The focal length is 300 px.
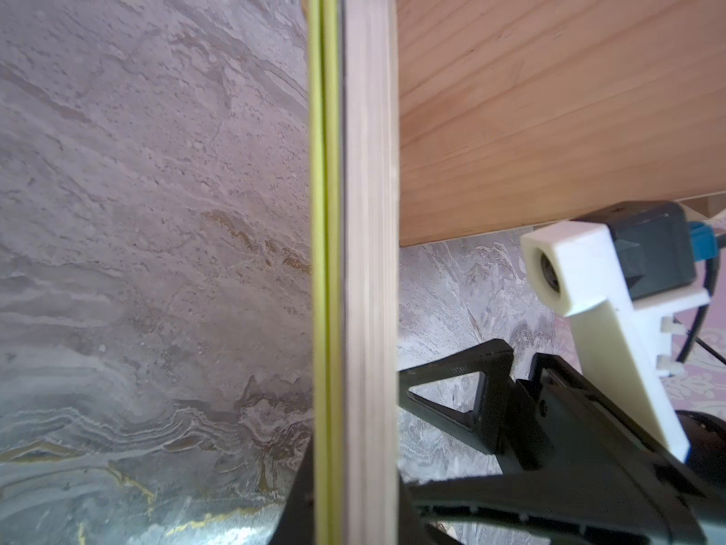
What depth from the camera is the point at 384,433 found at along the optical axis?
0.183 ft

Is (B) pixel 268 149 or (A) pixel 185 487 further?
(B) pixel 268 149

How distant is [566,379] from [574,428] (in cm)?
4.6

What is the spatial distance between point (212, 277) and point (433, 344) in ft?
0.711

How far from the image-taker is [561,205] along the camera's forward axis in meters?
0.191

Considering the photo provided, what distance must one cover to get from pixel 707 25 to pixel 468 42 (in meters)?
0.123

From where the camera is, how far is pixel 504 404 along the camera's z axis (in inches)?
7.69

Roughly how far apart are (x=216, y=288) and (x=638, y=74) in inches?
9.68

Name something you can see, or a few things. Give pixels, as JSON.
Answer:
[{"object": "yellow-green calendar", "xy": [368, 235]}]

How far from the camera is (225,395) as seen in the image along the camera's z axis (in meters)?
0.162

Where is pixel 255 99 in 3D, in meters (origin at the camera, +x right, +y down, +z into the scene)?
(-0.068, -0.102, 0.188)

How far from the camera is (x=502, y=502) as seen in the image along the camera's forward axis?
106mm

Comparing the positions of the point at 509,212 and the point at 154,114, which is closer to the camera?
the point at 154,114

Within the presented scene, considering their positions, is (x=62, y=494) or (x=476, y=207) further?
(x=476, y=207)

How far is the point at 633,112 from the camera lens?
16.6 centimetres

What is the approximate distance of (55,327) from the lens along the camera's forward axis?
117 millimetres

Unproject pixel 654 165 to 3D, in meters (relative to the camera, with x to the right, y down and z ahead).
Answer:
(0.149, -0.051, 0.162)

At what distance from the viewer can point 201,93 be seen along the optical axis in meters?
0.165
